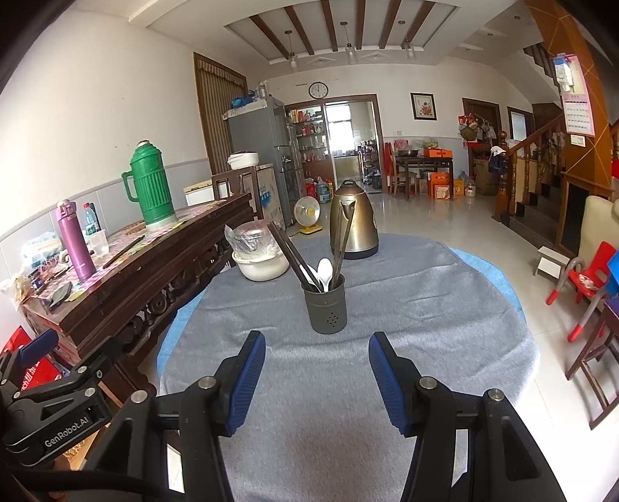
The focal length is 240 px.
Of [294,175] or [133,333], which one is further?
[294,175]

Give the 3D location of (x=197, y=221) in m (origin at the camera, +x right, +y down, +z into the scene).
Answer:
(-0.367, -0.104, 0.739)

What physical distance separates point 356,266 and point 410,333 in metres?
0.310

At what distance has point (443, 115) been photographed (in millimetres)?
3670

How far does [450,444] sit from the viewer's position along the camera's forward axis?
44 millimetres

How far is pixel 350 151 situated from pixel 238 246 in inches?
180.06

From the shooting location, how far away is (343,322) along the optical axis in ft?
1.507

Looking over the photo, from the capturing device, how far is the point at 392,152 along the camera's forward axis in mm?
4082

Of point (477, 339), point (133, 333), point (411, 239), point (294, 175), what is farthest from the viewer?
point (294, 175)

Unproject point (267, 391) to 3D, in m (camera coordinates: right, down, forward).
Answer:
(-0.070, 0.229, 0.345)

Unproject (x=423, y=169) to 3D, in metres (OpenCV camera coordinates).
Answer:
(2.084, -1.547, 3.967)

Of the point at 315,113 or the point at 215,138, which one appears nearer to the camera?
the point at 215,138

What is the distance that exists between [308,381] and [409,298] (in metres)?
0.298

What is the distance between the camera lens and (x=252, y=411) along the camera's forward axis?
1.015 feet

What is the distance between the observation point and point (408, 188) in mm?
4061

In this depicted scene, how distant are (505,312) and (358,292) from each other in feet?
1.167

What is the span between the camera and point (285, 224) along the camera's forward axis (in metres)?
3.120

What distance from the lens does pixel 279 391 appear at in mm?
343

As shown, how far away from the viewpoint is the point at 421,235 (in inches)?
94.01

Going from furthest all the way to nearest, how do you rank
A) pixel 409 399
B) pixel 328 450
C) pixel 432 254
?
pixel 432 254 > pixel 328 450 > pixel 409 399

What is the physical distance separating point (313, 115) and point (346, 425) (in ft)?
16.099

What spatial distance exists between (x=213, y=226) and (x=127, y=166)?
49.26 inches

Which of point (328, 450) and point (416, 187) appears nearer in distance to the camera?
point (328, 450)
